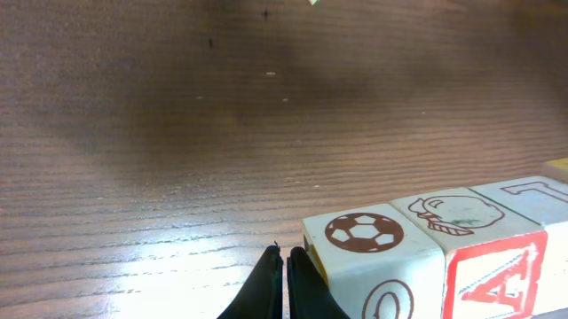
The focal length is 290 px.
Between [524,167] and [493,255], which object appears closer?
[493,255]

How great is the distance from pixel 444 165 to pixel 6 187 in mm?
269

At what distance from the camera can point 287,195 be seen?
18.1 centimetres

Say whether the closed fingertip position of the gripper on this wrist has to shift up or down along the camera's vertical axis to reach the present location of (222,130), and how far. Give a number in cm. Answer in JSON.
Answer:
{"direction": "up", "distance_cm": 5.1}

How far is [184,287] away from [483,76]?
0.876 feet

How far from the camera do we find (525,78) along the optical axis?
246mm

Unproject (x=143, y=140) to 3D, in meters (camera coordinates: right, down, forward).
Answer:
(-0.076, -0.011, 0.153)

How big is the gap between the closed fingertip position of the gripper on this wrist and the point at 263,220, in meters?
0.082

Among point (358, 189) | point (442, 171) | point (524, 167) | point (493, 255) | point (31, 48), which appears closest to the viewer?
point (493, 255)

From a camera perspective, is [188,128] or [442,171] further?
[442,171]

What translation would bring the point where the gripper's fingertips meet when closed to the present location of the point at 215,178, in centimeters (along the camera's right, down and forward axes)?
(-4.0, -2.3, 7.1)

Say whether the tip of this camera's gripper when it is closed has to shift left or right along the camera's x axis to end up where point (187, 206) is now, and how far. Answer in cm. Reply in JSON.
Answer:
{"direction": "left", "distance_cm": 5.4}

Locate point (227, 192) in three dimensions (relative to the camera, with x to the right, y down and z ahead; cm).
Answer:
(-3.4, 1.9, 16.9)

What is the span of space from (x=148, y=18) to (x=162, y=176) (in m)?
0.085

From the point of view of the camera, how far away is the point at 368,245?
0.267ft

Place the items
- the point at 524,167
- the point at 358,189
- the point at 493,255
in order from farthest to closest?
1. the point at 524,167
2. the point at 358,189
3. the point at 493,255

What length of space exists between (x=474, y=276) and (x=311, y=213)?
11.3 centimetres

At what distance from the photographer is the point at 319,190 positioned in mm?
187

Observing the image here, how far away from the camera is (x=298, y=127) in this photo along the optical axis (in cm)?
18.1

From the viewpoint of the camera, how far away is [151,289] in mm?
157

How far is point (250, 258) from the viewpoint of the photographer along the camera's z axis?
0.175m

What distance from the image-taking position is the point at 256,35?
0.170 m

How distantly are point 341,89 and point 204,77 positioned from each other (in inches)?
3.41

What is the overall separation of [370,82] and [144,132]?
145 mm

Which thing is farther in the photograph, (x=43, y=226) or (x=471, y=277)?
(x=43, y=226)

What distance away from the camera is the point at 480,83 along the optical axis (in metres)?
0.230

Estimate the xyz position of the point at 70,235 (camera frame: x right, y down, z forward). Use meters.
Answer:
(-0.109, 0.038, 0.144)
